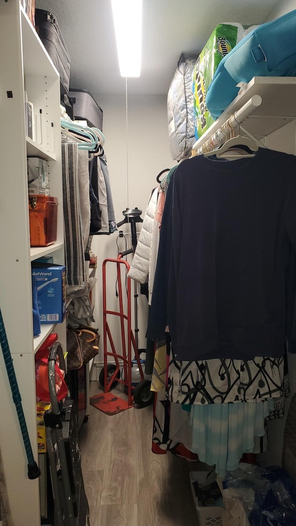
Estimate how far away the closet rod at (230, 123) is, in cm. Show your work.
Edge pixels: (203, 154), (261, 98)
True span ≈ 29.7 cm
Span in the image = √((261 - 203)² + (154 - 98)²) = 81 px
Focal length ≈ 320 px
Distance = focal length × true span / span in the image = 320 × 29.7 / 81 = 117.3 cm
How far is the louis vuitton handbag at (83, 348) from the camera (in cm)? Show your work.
Edge pixels: (79, 327), (79, 369)
True span ≈ 26.3 cm
Span in the image = 369 - 327 = 42 px
Distance = focal length × true span / span in the image = 320 × 26.3 / 42 = 200.4 cm
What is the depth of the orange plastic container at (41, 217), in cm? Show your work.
Edge pixels: (43, 195), (43, 247)
True span ≈ 21.5 cm
Span in the image = 247 - 195 = 52 px
Distance = focal length × true span / span in the image = 320 × 21.5 / 52 = 132.3 cm
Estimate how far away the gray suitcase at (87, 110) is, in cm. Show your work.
Edge pixels: (70, 89), (102, 131)
True span ≈ 38.1 cm
Span in the image = √((102 - 70)² + (131 - 89)²) = 53 px
Distance = focal length × true span / span in the image = 320 × 38.1 / 53 = 230.0 cm
